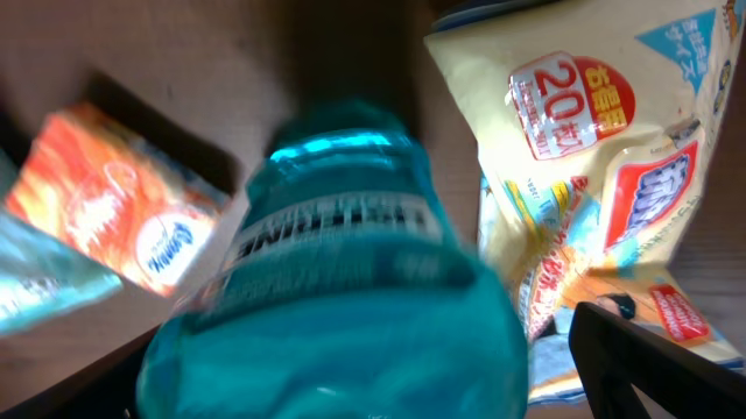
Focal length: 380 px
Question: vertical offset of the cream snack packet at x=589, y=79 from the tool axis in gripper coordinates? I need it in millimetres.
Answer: 59 millimetres up.

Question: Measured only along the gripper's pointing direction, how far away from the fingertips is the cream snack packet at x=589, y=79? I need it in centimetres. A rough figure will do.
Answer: 5 centimetres.

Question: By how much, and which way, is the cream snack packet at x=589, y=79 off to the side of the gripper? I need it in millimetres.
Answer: 70 millimetres right.

